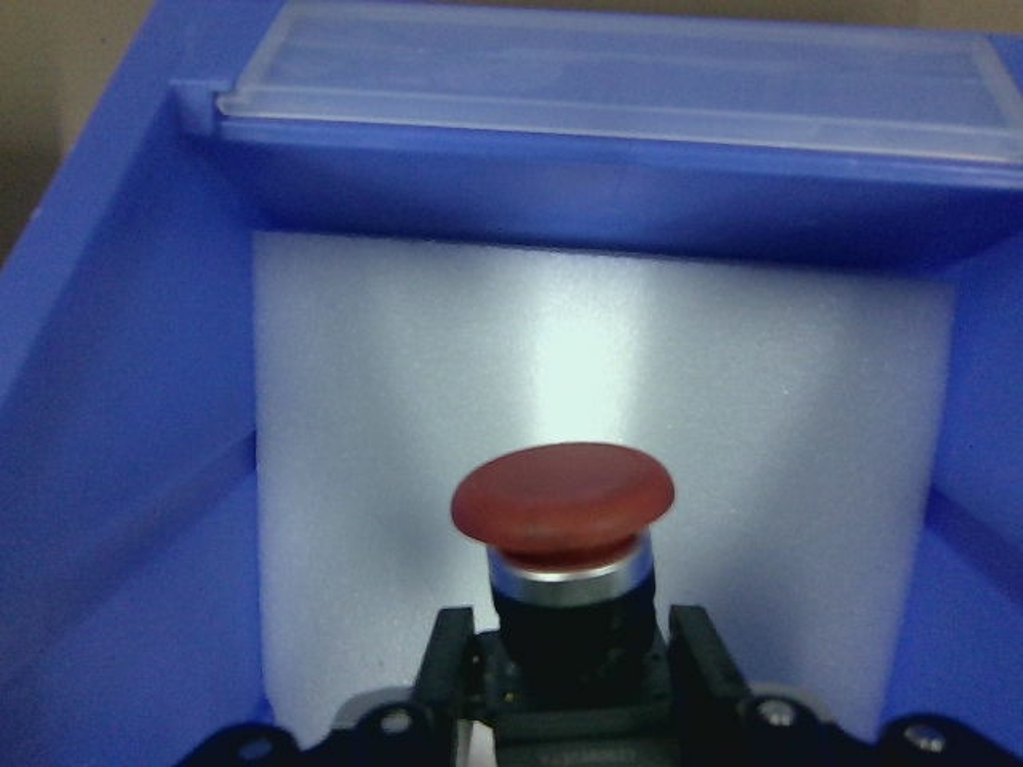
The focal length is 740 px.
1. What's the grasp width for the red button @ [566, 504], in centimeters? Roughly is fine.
Roughly 4 cm.
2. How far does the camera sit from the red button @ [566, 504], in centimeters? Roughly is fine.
Roughly 13 cm.
